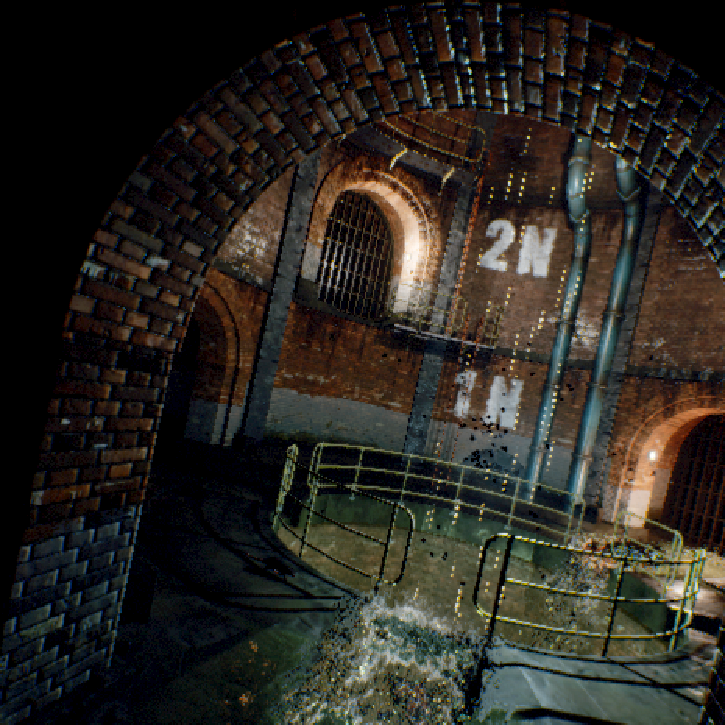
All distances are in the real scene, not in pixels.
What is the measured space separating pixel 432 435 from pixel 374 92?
47.3ft

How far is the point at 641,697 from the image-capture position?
479 cm

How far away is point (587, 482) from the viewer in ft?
47.2

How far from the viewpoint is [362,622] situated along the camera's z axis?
543cm

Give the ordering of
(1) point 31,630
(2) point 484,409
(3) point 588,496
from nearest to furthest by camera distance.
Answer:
1. (1) point 31,630
2. (3) point 588,496
3. (2) point 484,409

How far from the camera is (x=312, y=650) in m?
4.63

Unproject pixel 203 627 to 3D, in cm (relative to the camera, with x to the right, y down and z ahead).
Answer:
(-142, 238, 431)

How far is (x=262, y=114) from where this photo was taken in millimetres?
2599

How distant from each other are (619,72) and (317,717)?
182 inches

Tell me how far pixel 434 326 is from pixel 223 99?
14.3 m

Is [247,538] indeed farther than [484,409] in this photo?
No

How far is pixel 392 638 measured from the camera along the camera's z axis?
12.9 metres

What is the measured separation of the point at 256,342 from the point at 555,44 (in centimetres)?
1233

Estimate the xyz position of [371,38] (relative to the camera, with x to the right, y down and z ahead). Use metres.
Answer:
(0.04, -1.38, 2.28)

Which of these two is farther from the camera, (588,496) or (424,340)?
(424,340)

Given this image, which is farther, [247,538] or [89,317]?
[247,538]

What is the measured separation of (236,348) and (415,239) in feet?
23.6

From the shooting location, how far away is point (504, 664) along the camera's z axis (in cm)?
500

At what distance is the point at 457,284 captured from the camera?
16514mm

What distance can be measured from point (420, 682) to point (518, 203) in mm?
15186

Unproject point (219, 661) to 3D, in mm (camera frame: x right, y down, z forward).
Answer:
(-1219, 2550, 4065)

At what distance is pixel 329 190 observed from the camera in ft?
49.1

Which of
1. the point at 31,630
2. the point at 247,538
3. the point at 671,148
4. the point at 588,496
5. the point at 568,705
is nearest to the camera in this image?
the point at 671,148
